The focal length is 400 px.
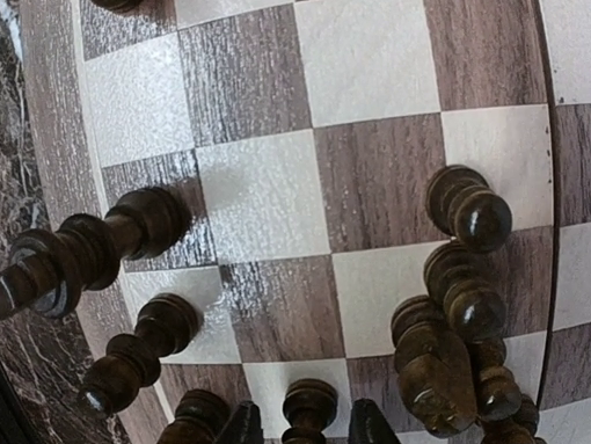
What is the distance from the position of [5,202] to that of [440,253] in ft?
0.543

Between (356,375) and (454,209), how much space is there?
58 mm

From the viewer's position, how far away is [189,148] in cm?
9.6

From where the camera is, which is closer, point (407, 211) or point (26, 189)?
point (407, 211)

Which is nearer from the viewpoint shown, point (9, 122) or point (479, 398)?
point (479, 398)

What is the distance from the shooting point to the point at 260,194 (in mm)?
96

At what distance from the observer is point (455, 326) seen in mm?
70

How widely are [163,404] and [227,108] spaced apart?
0.315 ft

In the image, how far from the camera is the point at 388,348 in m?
0.101

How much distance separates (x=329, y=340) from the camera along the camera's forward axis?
0.338ft

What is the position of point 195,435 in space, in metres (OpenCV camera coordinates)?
(-0.028, 0.059, 0.097)

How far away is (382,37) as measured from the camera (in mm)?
82

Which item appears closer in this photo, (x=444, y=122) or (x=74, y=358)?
(x=444, y=122)

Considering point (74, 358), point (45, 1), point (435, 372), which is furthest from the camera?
point (74, 358)

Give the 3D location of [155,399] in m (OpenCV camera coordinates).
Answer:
(-0.047, 0.059, 0.119)

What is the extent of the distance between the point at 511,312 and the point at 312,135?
7.0 cm

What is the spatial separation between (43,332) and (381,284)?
15.1 centimetres

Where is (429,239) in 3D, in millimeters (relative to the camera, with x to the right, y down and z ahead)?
(32, 4, 92)

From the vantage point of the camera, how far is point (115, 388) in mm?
73

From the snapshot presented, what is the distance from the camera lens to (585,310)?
0.090 m

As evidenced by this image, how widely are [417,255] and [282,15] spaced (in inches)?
2.60

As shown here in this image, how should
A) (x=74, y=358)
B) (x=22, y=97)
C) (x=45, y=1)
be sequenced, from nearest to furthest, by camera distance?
(x=45, y=1) < (x=22, y=97) < (x=74, y=358)

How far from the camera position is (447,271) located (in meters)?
0.082
